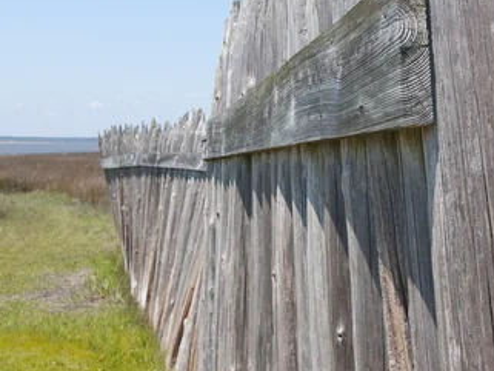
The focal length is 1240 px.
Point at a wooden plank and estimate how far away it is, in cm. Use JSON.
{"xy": [342, 79], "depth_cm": 247.1}
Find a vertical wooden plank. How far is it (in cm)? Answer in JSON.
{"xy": [365, 330], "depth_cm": 241.3}
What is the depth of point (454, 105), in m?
1.984
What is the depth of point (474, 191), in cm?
194.9
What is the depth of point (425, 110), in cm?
202.5
